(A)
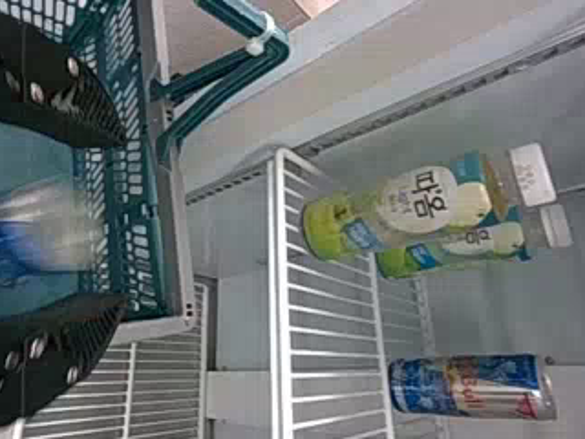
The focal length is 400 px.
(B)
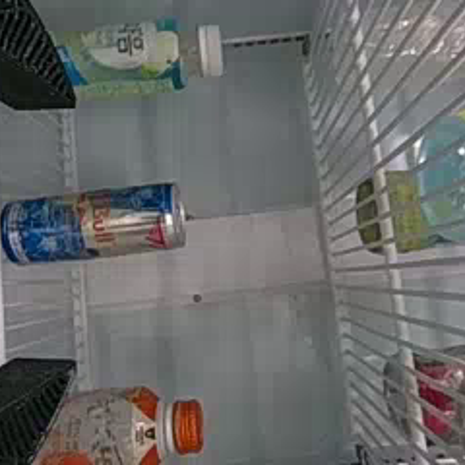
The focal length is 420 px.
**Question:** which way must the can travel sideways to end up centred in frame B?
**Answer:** Right.

